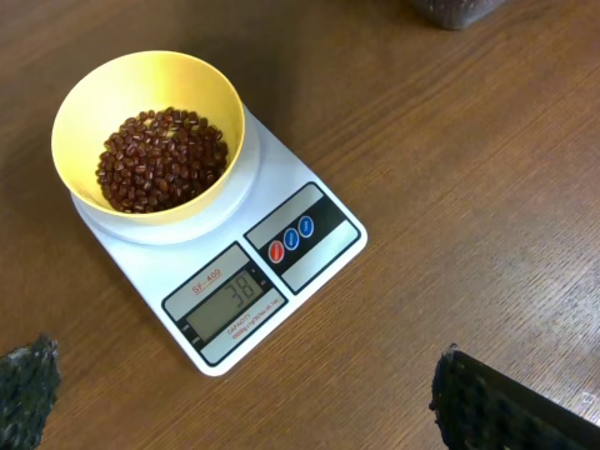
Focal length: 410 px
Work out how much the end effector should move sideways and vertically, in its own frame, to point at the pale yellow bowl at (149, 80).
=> The sideways and vertical offset from the gripper's axis to the pale yellow bowl at (149, 80) is 7.2 cm to the left and 3.9 cm up.
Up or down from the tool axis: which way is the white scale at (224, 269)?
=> In the gripper's own frame, the vertical direction toward the white scale at (224, 269) is down.
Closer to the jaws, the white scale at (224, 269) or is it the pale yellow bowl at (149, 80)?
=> Between the white scale and the pale yellow bowl, my fingertips are closest to the white scale.
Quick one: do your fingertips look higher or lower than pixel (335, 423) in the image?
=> The fingertips are higher in the image.
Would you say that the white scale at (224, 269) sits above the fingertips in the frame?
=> Yes.
